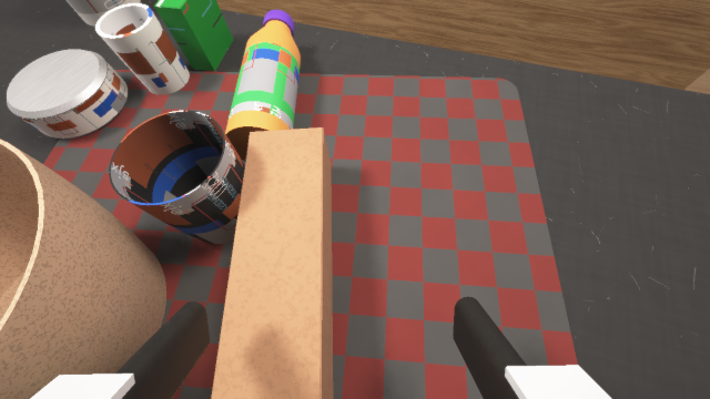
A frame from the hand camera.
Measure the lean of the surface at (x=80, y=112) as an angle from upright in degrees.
1
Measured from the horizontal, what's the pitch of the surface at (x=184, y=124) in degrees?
89
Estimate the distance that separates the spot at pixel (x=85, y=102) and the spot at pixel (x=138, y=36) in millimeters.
74
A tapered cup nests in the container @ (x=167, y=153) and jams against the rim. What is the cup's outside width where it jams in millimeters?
63
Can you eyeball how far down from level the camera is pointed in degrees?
63
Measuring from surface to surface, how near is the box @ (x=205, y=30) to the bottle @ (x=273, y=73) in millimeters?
48
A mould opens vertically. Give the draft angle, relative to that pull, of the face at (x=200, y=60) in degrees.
0
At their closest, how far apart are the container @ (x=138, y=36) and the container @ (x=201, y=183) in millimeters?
118
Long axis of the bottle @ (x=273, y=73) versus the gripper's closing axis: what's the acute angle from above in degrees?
89
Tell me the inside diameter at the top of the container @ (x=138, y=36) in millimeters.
40
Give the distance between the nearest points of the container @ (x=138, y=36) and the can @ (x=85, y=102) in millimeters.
15
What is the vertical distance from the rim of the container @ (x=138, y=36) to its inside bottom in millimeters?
60
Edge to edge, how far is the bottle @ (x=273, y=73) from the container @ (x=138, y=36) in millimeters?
70
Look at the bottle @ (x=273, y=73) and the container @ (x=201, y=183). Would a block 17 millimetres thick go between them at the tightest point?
no
